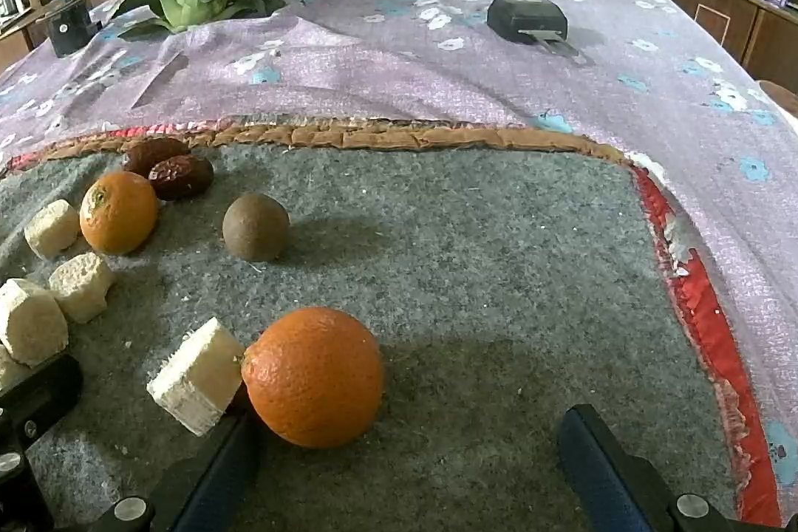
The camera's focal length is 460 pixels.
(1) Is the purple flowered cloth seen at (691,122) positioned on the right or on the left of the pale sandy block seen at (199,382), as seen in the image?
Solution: right
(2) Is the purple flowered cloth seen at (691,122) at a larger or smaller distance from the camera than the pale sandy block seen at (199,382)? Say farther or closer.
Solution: farther
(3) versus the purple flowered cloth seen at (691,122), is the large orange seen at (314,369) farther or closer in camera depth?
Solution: closer
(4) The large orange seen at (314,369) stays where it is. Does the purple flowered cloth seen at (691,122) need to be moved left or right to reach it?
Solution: left
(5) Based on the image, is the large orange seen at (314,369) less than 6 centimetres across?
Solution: yes
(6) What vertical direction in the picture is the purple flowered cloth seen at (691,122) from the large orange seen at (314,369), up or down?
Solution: up
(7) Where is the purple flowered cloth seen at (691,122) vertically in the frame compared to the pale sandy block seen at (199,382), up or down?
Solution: up
